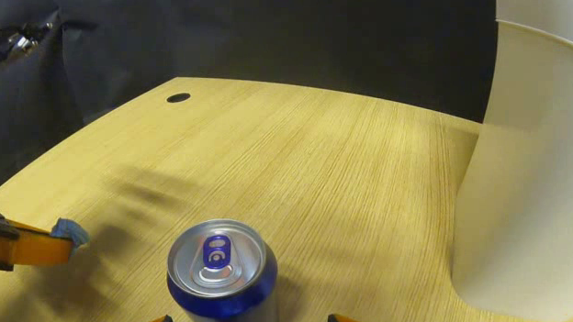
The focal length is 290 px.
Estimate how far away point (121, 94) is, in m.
0.745
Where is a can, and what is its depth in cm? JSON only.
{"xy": [221, 260], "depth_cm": 14.5}
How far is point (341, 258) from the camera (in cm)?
26.4
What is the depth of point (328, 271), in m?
0.256
